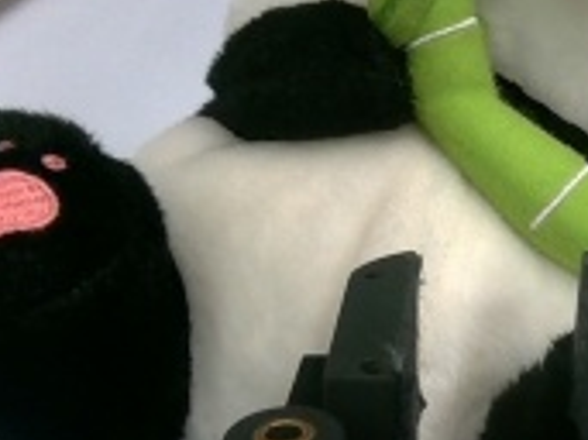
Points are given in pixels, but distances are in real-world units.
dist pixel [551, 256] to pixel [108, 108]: 0.197 m
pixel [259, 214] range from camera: 0.144 m
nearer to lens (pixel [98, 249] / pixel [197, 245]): Pixel [98, 249]
